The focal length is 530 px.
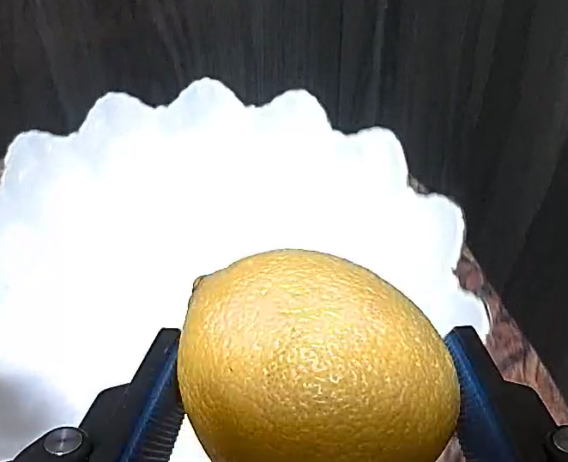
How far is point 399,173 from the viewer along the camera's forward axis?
0.276 metres

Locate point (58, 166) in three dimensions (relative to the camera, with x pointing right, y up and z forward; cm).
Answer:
(-13.9, 3.8, 30.4)

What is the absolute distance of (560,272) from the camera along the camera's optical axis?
0.347 meters

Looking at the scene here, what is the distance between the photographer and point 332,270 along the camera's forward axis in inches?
3.85

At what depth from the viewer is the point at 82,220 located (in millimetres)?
310

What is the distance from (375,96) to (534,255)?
0.281m

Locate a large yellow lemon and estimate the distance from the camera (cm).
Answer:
(317, 388), 8.2 cm

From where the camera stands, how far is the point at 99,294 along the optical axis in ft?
0.960

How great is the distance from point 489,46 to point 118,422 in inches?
14.31

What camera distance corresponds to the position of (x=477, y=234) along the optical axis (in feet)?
1.470

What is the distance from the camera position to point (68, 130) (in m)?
0.485

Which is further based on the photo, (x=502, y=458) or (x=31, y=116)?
(x=31, y=116)

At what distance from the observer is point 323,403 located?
0.265ft

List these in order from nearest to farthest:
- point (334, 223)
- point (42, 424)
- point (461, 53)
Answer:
point (42, 424)
point (334, 223)
point (461, 53)

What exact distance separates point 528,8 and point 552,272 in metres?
0.190

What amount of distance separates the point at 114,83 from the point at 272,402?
448 millimetres

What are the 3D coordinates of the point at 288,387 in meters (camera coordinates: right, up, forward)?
(0.001, -0.025, 0.082)

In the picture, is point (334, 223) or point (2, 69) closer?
point (334, 223)
